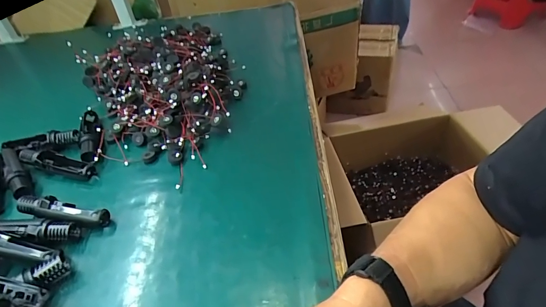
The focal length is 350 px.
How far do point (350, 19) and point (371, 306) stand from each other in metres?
1.12

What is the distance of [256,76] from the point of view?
0.67 m

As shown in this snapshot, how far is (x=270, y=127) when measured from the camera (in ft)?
1.83

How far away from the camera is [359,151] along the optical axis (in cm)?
125.3

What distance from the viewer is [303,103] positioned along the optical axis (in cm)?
59.7

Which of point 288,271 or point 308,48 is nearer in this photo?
point 288,271

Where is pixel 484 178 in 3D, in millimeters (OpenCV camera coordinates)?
(209, 24, 343)

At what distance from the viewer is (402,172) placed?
4.118ft

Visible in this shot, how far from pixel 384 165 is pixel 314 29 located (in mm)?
551

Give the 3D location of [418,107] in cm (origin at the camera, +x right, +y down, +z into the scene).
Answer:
(56.7, -18.1, 134.9)

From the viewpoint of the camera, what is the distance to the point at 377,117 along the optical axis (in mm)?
1315

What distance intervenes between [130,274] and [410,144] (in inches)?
44.66

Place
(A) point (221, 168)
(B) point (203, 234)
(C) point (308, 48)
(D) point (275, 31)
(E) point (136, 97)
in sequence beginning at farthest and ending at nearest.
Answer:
(C) point (308, 48) > (D) point (275, 31) > (E) point (136, 97) > (A) point (221, 168) > (B) point (203, 234)

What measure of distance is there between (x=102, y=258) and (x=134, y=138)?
19.9 centimetres

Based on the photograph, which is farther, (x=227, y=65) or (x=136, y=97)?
(x=227, y=65)

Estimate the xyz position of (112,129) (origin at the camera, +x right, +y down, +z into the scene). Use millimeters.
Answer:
(-252, -38, 546)

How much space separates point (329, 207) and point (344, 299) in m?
0.16

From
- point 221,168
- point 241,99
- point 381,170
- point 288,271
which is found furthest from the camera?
point 381,170

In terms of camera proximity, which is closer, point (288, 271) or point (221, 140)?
point (288, 271)

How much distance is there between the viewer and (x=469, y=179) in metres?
0.36

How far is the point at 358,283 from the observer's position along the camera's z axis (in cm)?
27.7

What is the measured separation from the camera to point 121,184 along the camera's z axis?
0.49 m

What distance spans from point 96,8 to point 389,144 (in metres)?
1.02
